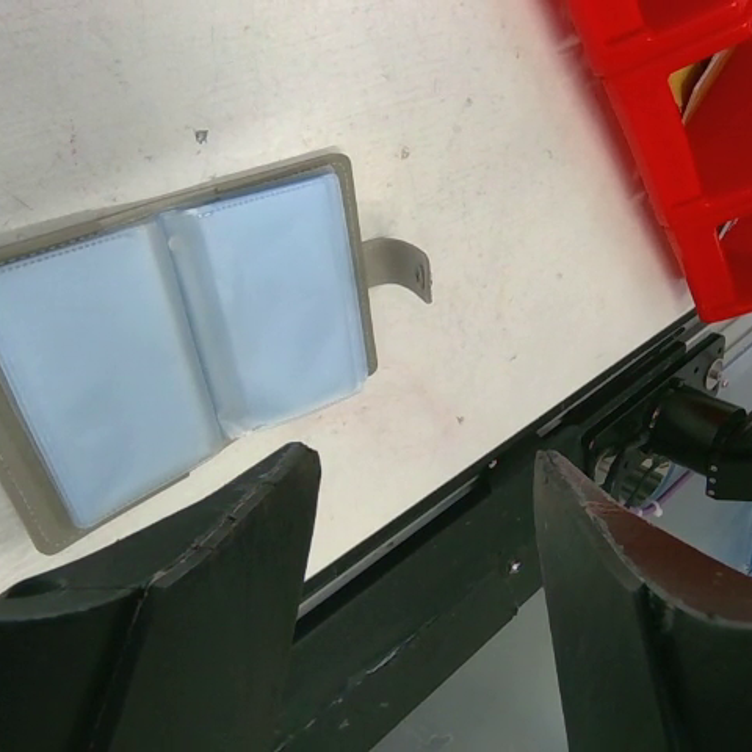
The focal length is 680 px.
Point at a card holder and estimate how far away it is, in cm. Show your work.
Position in the image: (143, 336)
Opposite edges: (125, 206), (245, 432)
Span in pixels = sqrt((245 - 125)^2 + (432 - 206)^2) = 256 px
Actual span ≈ 9.8 cm
Depth = focal length * actual span / span in pixels = 680 * 9.8 / 256 = 26.0 cm
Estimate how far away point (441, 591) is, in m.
0.441
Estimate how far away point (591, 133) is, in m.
0.386
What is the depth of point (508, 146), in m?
0.344
